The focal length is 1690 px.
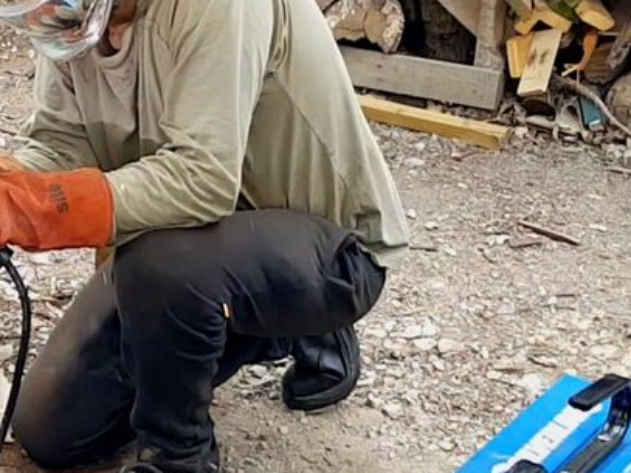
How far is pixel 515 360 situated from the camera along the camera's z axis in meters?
4.34

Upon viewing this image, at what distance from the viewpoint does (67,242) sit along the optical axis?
9.67 feet

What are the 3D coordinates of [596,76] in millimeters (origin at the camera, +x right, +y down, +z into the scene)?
(984, -560, 5934)

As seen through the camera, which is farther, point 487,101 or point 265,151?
point 487,101

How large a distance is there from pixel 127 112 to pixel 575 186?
2.51 m

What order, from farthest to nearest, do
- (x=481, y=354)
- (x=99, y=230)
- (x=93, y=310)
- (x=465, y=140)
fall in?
(x=465, y=140), (x=481, y=354), (x=93, y=310), (x=99, y=230)

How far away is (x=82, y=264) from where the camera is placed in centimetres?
481

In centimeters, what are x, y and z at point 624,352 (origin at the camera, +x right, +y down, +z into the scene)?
(80, 30, 440)

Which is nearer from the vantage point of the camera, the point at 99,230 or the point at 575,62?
the point at 99,230

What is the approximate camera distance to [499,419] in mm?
4061

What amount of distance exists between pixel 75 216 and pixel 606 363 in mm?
1859

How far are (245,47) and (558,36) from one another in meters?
2.97

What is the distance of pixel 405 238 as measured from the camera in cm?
356

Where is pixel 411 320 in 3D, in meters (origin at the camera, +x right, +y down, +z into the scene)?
(0.26, 0.23, 4.55)

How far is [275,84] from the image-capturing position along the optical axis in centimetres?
326

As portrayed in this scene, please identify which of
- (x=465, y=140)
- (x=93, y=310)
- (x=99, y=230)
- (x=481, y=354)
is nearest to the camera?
(x=99, y=230)

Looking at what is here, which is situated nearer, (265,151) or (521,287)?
(265,151)

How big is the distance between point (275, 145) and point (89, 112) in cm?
39

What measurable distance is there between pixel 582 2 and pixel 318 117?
2.75 metres

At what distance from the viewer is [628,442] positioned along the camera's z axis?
2.98 metres

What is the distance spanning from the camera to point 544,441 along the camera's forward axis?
9.51 ft

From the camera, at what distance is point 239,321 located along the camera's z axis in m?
3.34

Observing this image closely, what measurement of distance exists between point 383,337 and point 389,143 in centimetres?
151
